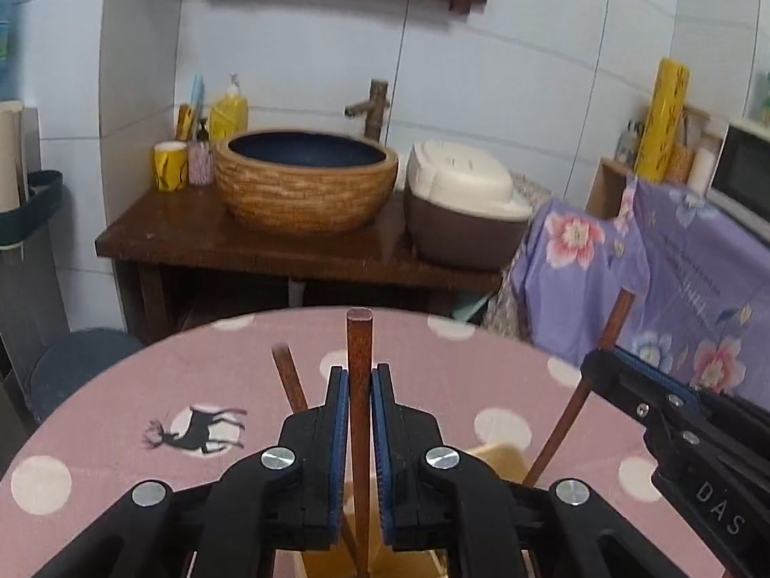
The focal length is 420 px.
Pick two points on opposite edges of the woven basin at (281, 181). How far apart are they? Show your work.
Real span ~ 34.2 cm
Opposite edges: (216, 173), (391, 191)
Span in the image = sqrt((391 - 216)**2 + (191 - 173)**2) = 176 px
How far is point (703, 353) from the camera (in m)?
0.66
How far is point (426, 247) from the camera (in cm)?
75.6
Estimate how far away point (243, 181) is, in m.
0.72
